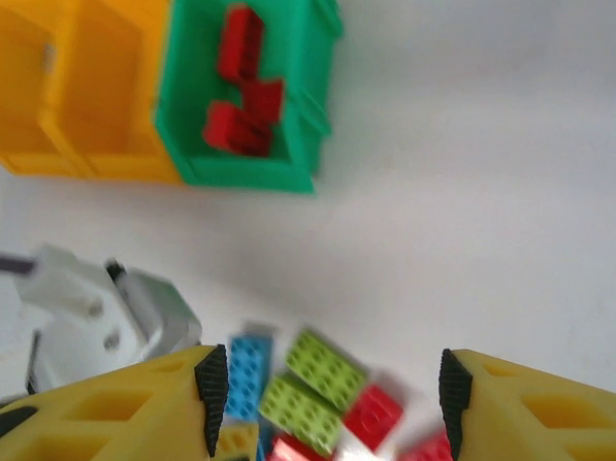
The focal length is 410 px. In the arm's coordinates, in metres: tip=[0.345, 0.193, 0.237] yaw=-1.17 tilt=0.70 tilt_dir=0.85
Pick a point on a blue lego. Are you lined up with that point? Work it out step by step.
Blue lego: pixel (251, 350)
Going straight down, the gripper lands at: (433, 309)
Error right in the picture ≈ -0.142 m
Error up in the picture ≈ -0.034 m
Picture right, in the arm's axes = (cos(yaw), sin(yaw)) = (cos(-1.17), sin(-1.17)) = (0.390, -0.921)
Picture up, in the arm's axes = (-sin(yaw), cos(yaw)) = (0.921, 0.390)
Move = error right · picture right + error up · picture up = -0.142 · (0.390, -0.921) + (-0.034) · (0.921, 0.390) = (-0.087, 0.118) m
New position = tip + move = (0.345, 0.193) + (-0.087, 0.118) = (0.258, 0.311) m
Length of the move = √((-0.087)² + 0.118²) = 0.147 m
Lined up (within 0.02 m)? 0.147 ≥ 0.02, so no
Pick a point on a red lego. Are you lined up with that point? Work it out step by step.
Red lego: pixel (375, 415)
Going straight down, the gripper lands at: (433, 309)
Error right in the picture ≈ -0.040 m
Error up in the picture ≈ -0.072 m
Picture right, in the arm's axes = (cos(yaw), sin(yaw)) = (cos(-1.17), sin(-1.17)) = (0.390, -0.921)
Picture up, in the arm's axes = (-sin(yaw), cos(yaw)) = (0.921, 0.390)
Move = error right · picture right + error up · picture up = -0.040 · (0.390, -0.921) + (-0.072) · (0.921, 0.390) = (-0.082, 0.009) m
New position = tip + move = (0.345, 0.193) + (-0.082, 0.009) = (0.263, 0.202) m
Length of the move = √((-0.082)² + 0.009²) = 0.082 m
Lined up (within 0.02 m)? 0.082 ≥ 0.02, so no
